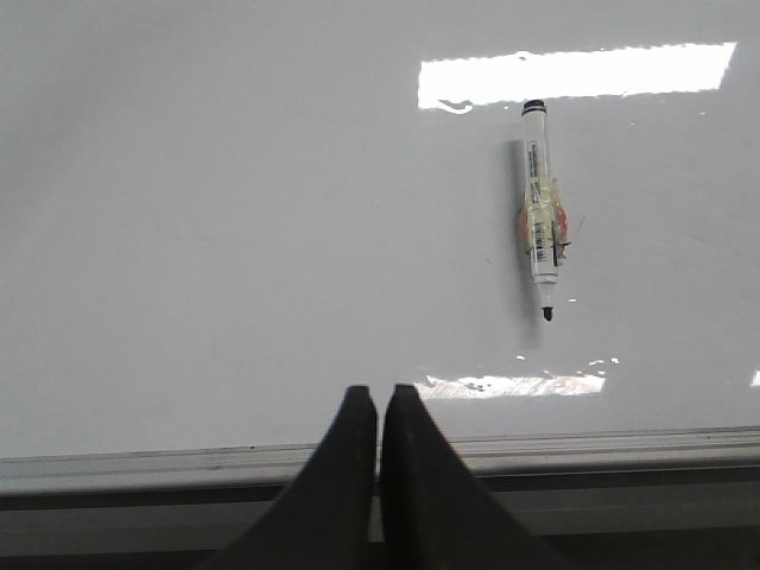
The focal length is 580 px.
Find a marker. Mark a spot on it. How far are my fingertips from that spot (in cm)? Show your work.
Where the fingertips would meet: at (378, 427), depth ~ 11.6 cm
Marker: at (542, 216), depth ~ 34.4 cm
Ahead = object depth - fingertip depth = 34.4 - 11.6 = 22.8 cm
Right of the fingertips ~ 9.5 cm
Down from the fingertips ~ -5.9 cm
Total distance = sqrt(ahead**2 + right**2 + down**2) = sqrt(22.8**2 + 9.5**2 + (-5.9)**2) = 25.4 cm
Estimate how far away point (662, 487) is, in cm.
33.6
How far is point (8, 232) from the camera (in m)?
0.36
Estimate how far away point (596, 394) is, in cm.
34.0
